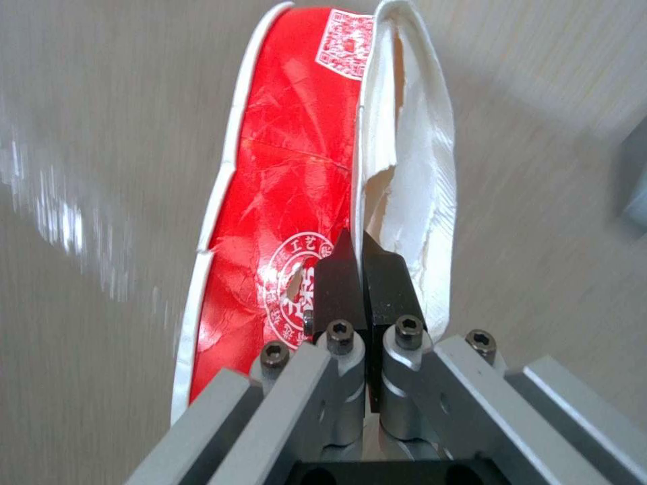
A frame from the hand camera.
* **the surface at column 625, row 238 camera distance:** 38 cm
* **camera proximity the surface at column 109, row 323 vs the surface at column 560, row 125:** the surface at column 109, row 323
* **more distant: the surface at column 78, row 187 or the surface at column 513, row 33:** the surface at column 513, row 33
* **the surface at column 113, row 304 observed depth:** 27 cm
